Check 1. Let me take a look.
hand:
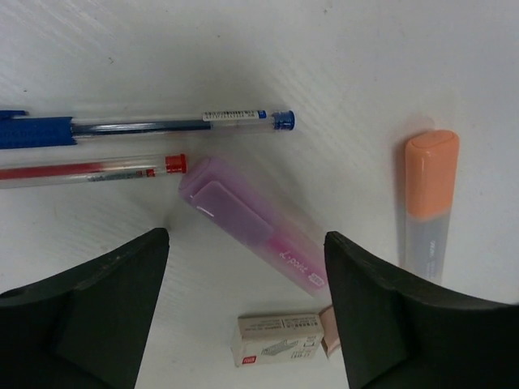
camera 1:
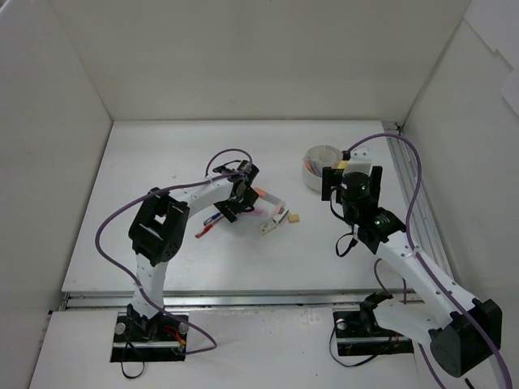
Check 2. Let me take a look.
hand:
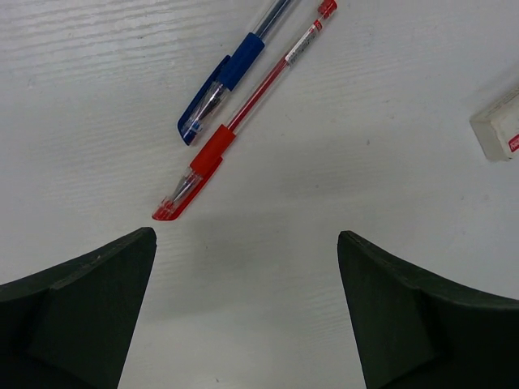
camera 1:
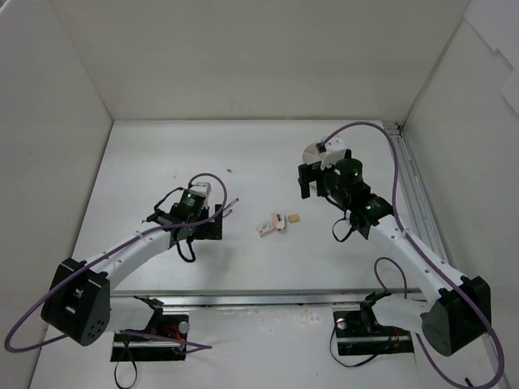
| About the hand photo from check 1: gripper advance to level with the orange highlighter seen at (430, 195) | 2 cm |
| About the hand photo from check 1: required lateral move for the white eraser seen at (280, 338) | Right |
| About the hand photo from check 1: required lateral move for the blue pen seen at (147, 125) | Left |
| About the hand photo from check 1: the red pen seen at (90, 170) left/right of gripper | Left |
